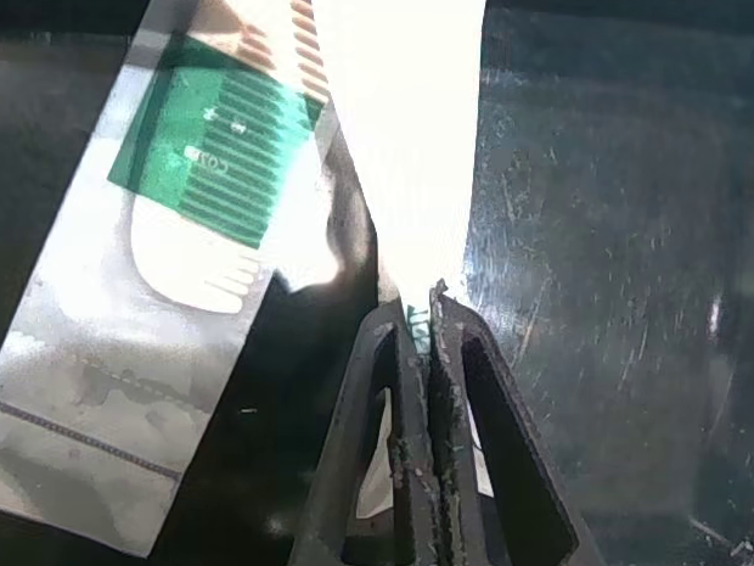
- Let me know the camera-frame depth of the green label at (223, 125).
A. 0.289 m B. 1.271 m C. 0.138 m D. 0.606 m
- C
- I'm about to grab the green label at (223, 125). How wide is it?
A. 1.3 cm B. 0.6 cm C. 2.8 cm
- C
